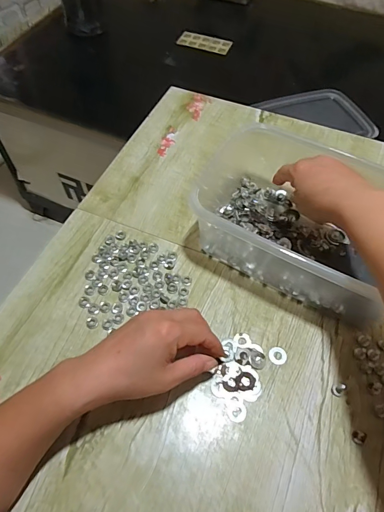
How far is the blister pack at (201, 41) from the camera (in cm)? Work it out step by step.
Opposite edges: (178, 37), (230, 49)
Real span ≈ 13.0 cm
Apparent span = sqrt((230 - 178)^2 + (49 - 37)^2) = 53 px
Focal length ≈ 370 px
Depth = focal length * real span / apparent span = 370 * 13.0 / 53 = 90.8 cm
